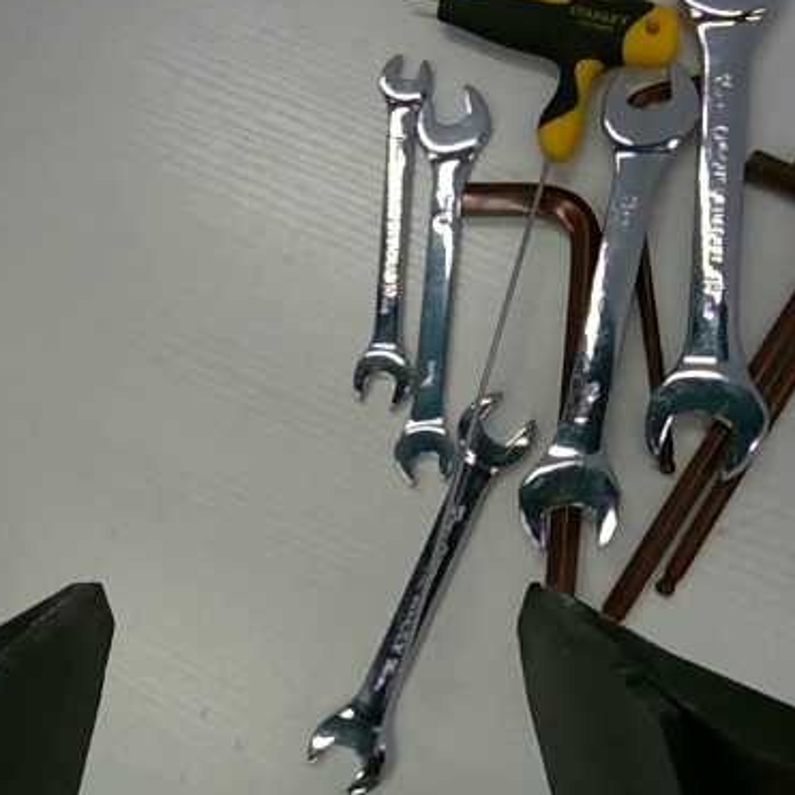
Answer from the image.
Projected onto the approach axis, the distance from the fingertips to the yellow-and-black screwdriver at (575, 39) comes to 7.8 inches.
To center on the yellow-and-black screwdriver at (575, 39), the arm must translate right.
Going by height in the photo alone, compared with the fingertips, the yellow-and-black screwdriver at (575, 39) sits higher.
